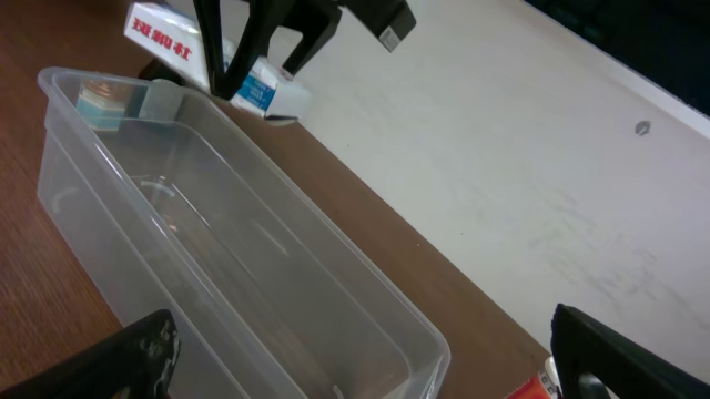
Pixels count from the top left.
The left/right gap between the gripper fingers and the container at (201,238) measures 14.3cm to the left.
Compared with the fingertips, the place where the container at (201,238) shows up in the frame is higher.
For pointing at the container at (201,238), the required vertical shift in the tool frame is down.
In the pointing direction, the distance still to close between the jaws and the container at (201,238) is 21.9cm.
